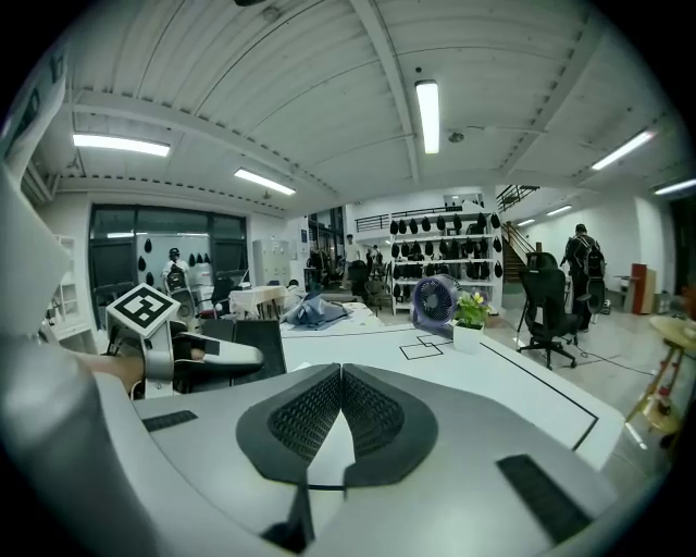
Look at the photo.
point (234,312) distance from viewpoint (m) = 2.63
closer to viewer point (298,245) vs the fan at (435,302) = fan at (435,302)
point (484,287) depth estimate (m) = 2.69
